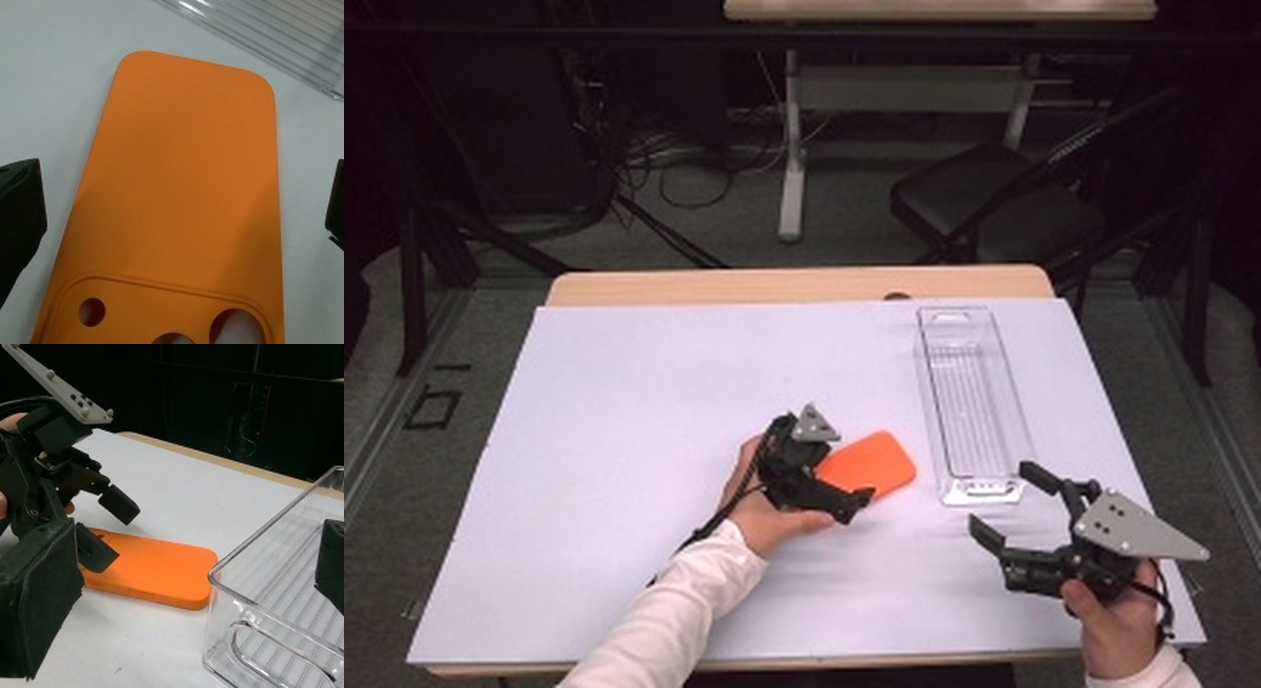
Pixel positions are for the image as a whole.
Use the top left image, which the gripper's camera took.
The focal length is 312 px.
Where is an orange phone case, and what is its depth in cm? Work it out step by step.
Location: (185, 178)
Edges: (76, 198), (278, 198)
Span in pixels = 278 - 76 = 202 px
True span: about 7.5 cm
Depth = focal length * true span / span in pixels = 312 * 7.5 / 202 = 11.6 cm
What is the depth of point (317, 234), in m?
0.127
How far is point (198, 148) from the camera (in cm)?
12.5
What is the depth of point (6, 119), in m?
0.136
